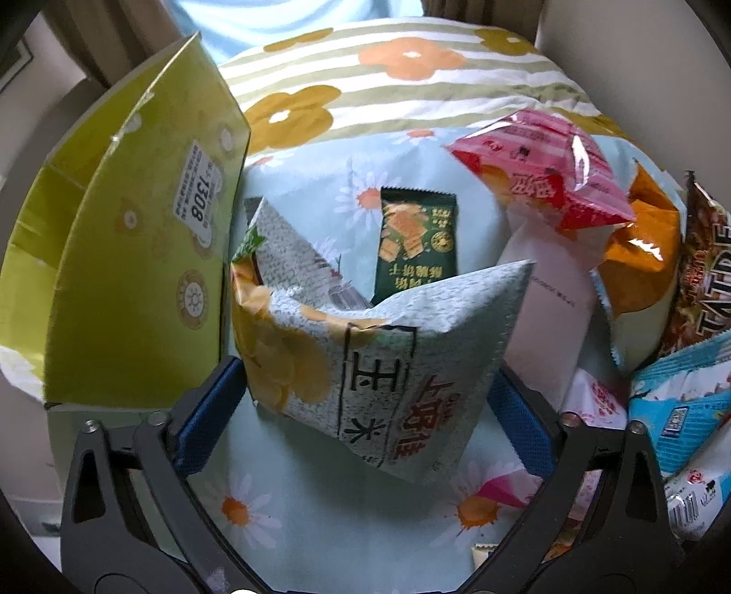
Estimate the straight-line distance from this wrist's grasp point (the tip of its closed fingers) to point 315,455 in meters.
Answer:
0.074

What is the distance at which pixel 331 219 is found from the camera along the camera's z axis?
20.0 cm

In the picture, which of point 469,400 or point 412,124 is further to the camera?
point 412,124

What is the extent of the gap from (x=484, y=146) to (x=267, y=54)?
0.998 metres

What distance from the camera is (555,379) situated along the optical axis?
117 mm

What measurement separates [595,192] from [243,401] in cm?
24.5

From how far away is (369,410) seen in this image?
0.082 meters

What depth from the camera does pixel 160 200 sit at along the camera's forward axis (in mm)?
119

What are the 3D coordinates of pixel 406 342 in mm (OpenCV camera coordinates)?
(11, 16, 73)

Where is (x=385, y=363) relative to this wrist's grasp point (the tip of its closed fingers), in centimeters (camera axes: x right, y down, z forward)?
(0.6, -1.3, -5.5)

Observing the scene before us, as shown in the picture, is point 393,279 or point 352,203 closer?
point 393,279

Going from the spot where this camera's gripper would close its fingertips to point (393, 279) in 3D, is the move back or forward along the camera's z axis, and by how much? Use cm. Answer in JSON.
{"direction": "forward", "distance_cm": 3.8}

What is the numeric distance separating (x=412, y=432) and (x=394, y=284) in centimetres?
9.6

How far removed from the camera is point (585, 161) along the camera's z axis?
0.114 m

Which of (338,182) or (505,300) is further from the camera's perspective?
(338,182)

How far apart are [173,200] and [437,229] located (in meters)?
0.166

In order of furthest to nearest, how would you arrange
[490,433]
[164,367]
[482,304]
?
1. [490,433]
2. [164,367]
3. [482,304]

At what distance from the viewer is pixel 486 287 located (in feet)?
0.256

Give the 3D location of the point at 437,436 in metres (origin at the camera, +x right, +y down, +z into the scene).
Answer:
(0.027, 0.057, 0.091)

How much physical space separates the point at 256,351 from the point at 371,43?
3.095 feet

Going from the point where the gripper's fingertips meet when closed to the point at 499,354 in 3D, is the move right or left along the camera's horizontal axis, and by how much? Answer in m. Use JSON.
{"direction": "right", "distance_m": 0.045}

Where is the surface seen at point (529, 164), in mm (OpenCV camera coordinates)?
(89, -63, 123)

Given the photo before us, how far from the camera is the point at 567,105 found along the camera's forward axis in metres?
0.465

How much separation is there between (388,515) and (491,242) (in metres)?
0.189

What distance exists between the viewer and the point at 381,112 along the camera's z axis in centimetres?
51.9

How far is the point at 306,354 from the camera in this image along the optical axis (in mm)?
80

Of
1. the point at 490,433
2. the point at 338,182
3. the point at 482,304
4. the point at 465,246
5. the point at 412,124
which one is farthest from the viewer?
the point at 412,124
